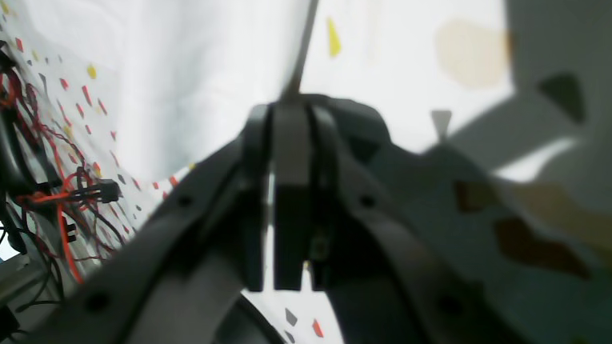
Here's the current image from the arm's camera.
[request] What's the distance from my viewpoint to the spot at pixel [427, 269]?
[reply] Approximately 7.0 cm.
[request] From the camera, how far is the spot at pixel [302, 233]?
[reply] Approximately 9.3 cm.
[request] How far does the spot at pixel [427, 269] sit from the spot at pixel [581, 82]?
[reply] Approximately 4.5 cm.
[request] The spot at pixel [398, 169] to the spot at pixel [302, 233], how far?
[reply] Approximately 4.0 cm.
[request] Tell me the distance between the camera and the spot at pixel [446, 36].
[reply] Approximately 9.4 cm.
